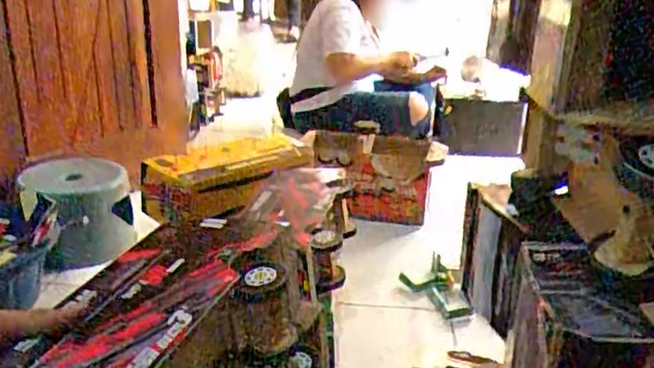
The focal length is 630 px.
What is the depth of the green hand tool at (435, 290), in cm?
124.9
